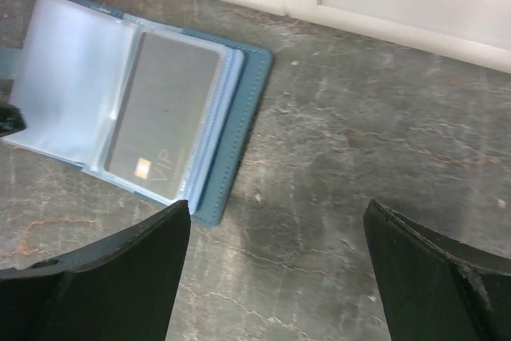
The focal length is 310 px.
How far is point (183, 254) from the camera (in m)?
0.136
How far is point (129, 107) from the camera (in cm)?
17.9
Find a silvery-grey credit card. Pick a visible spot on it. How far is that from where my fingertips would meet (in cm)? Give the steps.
Where the fingertips would meet: pixel (276, 206), depth ~ 15.0 cm
Silvery-grey credit card: pixel (176, 67), depth ~ 17.1 cm
Ahead = object depth - fingertip depth = 17.1 - 15.0 = 2.1 cm
Right of the fingertips ~ -5.6 cm
Down from the fingertips ~ -7.5 cm
Total distance = sqrt(ahead**2 + right**2 + down**2) = sqrt(2.1**2 + (-5.6)**2 + (-7.5)**2) = 9.6 cm
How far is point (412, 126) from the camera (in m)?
0.149
